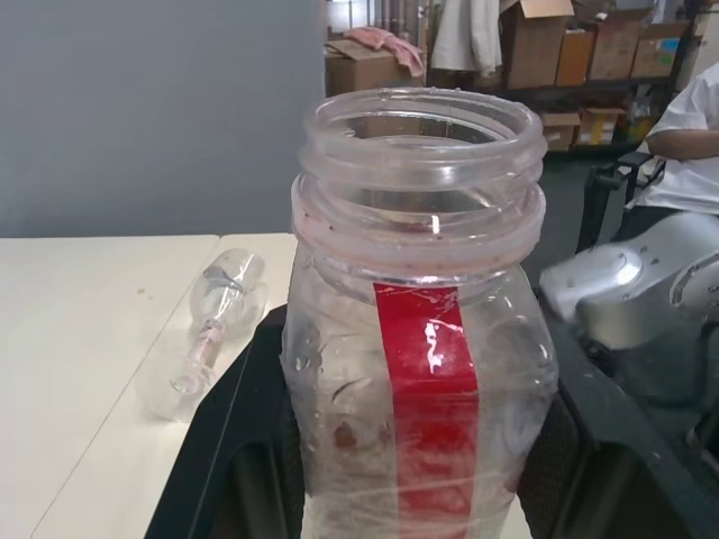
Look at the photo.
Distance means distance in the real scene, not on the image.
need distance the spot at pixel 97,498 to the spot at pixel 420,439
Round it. 31 centimeters
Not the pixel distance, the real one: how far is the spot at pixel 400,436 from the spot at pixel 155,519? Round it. 3 centimeters
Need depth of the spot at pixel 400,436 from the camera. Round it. 6 centimeters
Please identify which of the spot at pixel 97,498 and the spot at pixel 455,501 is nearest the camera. The spot at pixel 455,501
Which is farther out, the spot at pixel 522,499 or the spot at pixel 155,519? The spot at pixel 522,499
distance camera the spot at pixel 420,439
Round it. 6 centimeters
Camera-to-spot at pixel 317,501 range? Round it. 7 centimeters
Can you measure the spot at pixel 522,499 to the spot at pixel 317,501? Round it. 3 centimeters
